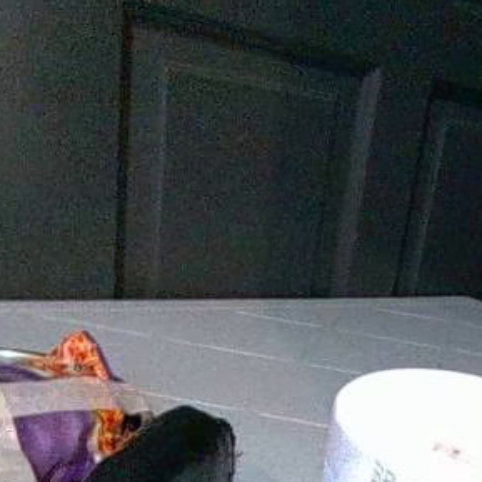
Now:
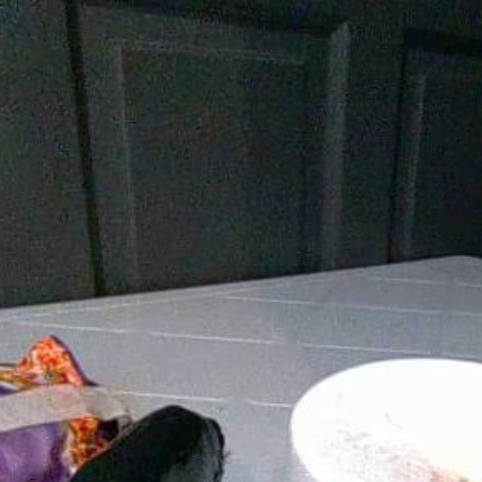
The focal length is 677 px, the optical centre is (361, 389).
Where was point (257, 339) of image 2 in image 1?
[267, 355]
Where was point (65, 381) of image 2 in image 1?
[93, 374]
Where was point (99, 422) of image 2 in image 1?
[124, 415]
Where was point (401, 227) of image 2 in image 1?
[410, 264]
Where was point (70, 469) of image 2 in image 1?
[95, 457]
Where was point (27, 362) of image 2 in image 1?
[58, 353]
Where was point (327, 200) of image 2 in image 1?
[343, 231]
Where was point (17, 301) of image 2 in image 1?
[40, 295]
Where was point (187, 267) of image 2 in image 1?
[204, 280]
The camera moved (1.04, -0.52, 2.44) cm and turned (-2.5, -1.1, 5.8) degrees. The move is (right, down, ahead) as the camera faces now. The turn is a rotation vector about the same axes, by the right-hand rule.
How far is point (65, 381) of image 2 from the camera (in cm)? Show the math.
Same point in image 1: (93, 374)
Lens distortion: small
Corrected for the turn = (93, 374) rotated by (2.5, 1.1, -5.8) degrees = (106, 371)
Disparity in x = 106 - 65 = 41 px
Pixels from centre = 106 - 361 = -255 px
Depth = (focal length · move right - pixels from centre · move ahead) / disparity = (677 · 1.04 - (-255) · 2.44) / 41 = (704.08 - (-622.2)) / 41 = 1326.28 / 41 = 32.3 cm
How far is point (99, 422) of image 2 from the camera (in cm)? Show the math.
Same point in image 1: (124, 415)
Lens distortion: small
Corrected for the turn = (124, 415) rotated by (2.5, 1.1, -5.8) degrees = (141, 408)
Disparity in x = 141 - 99 = 42 px
Pixels from centre = 141 - 361 = -220 px
Depth = (focal length · move right - pixels from centre · move ahead) / disparity = (677 · 1.04 - (-220) · 2.44) / 42 = (704.08 - (-536.8)) / 42 = 1240.88 / 42 = 29.5 cm
